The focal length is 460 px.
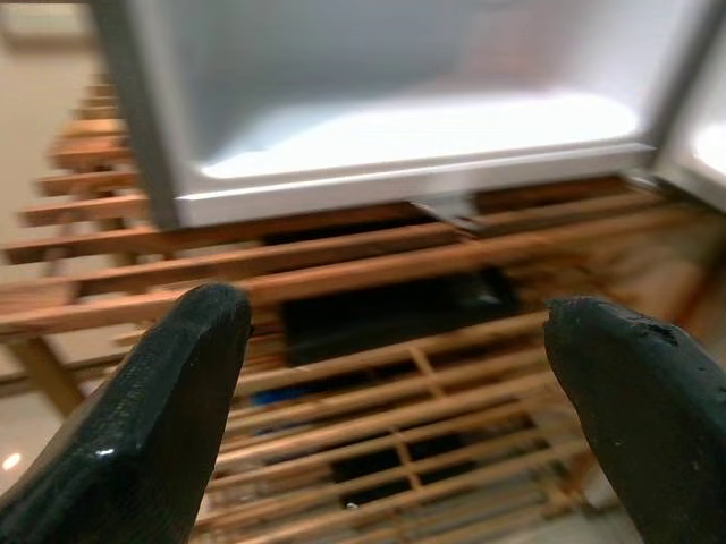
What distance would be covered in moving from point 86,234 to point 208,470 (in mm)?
309

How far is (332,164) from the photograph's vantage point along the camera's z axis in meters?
0.353

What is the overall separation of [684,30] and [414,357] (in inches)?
14.06

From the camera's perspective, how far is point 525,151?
1.273 ft

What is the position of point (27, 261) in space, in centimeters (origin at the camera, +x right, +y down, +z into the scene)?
(-22.9, -0.4, 31.2)

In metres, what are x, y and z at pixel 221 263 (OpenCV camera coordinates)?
(-0.098, -0.003, 0.317)

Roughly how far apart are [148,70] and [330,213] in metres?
0.156

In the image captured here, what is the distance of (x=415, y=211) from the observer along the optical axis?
1.230 ft

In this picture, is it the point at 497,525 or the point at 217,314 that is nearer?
the point at 217,314

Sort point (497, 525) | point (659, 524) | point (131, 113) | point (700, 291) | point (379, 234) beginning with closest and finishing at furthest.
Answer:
point (659, 524) → point (131, 113) → point (379, 234) → point (700, 291) → point (497, 525)

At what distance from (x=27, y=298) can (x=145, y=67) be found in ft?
0.499

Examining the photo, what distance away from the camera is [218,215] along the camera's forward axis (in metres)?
0.334

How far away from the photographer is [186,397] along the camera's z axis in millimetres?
69

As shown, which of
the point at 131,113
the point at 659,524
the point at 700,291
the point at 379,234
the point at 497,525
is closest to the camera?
the point at 659,524

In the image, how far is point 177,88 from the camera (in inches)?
11.26

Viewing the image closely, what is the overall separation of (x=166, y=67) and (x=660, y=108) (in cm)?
38.7

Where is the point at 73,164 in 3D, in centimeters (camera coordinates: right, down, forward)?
(-26.5, -9.4, 41.8)

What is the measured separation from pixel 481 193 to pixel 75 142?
0.379 metres

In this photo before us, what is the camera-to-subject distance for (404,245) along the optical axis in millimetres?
349

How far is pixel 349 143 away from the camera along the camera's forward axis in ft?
1.215

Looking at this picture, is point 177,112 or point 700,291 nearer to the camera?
point 177,112

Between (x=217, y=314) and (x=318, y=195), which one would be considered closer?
(x=217, y=314)

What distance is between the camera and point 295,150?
0.356 m
